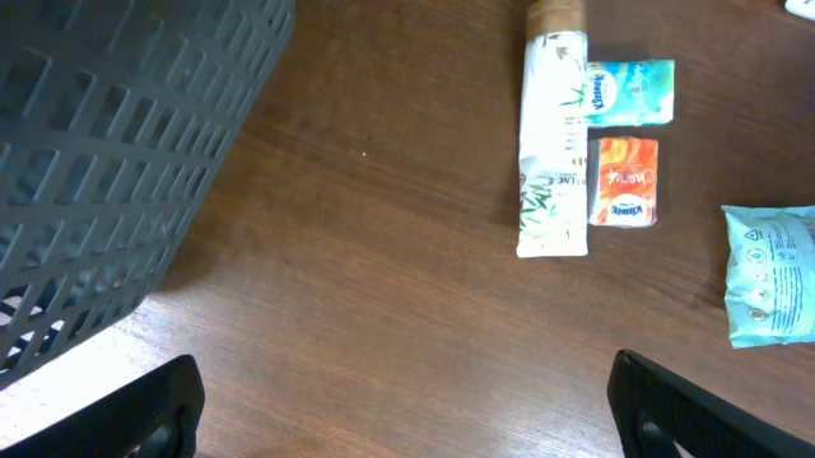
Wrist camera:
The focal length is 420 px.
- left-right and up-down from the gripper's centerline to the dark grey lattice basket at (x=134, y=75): left 13.3 cm and up 5.2 cm
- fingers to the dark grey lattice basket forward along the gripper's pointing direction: 14.1 cm
